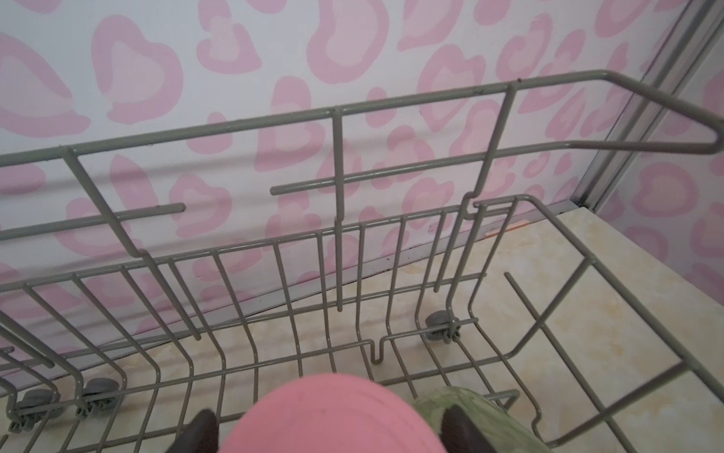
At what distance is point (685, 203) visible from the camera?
0.465 metres

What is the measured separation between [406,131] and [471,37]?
9.2cm

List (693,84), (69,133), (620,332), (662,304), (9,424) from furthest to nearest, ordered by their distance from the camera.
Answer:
(693,84)
(662,304)
(620,332)
(9,424)
(69,133)

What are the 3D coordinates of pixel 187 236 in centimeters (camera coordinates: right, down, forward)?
(-17.4, 1.0, 29.5)

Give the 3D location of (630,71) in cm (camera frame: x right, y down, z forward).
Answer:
(31.8, -17.2, 43.3)

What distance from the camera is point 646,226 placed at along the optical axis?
50.8cm

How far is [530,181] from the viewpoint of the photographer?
0.483 meters

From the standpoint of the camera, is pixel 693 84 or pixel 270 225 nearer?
pixel 270 225

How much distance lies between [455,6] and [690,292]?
0.407m

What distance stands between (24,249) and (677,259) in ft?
2.476

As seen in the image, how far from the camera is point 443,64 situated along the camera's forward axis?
0.315m

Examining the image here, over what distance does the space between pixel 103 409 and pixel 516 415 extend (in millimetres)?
371

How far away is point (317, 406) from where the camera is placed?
76mm

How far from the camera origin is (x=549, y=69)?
0.374 metres

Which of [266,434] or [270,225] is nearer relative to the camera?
[266,434]

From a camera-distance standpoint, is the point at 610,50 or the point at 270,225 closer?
the point at 270,225

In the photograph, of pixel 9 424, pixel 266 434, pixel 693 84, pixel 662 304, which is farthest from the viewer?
pixel 693 84

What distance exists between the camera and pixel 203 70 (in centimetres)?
22.9

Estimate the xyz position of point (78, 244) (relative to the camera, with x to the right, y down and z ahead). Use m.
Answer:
(-0.252, 0.015, 0.252)

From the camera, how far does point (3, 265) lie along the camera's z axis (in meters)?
0.233

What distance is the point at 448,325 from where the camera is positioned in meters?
0.308

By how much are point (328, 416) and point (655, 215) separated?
0.594 meters

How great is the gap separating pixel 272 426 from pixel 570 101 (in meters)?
0.477
